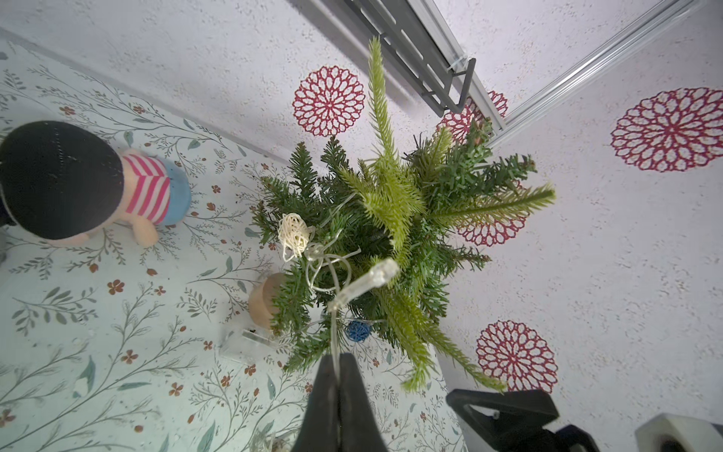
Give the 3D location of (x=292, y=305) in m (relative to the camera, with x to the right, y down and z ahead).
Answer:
(-0.046, 0.067, 0.223)

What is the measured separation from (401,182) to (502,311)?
0.68 m

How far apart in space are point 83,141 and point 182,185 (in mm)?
104

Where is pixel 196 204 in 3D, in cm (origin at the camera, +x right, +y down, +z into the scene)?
(-24.6, -3.1, 42.3)

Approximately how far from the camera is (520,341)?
2.092 ft

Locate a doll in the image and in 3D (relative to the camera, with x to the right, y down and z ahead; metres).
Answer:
[145, 192], at (-0.245, -0.037, 0.313)

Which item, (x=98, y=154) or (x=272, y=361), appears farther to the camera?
(x=272, y=361)

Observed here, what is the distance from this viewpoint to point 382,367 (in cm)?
52.2

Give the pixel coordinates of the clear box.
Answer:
(250, 340)

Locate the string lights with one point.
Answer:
(293,235)

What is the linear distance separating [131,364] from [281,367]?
0.19 metres

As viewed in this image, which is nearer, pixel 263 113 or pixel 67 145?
pixel 67 145

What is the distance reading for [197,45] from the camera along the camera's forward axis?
445 mm

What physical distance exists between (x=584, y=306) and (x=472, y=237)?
28.6cm

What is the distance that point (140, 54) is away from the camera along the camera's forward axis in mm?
436

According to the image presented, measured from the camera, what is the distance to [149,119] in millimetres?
438

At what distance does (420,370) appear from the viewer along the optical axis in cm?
15.1

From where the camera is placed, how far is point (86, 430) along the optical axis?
239mm

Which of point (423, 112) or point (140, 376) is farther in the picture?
point (423, 112)

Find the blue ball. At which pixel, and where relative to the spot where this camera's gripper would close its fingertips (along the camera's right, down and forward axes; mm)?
[357,330], offset (16, 69, 206)

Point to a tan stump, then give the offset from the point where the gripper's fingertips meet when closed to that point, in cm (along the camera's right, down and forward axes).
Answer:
(264, 299), offset (-11.8, 5.5, 28.2)

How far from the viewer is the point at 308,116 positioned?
603 mm
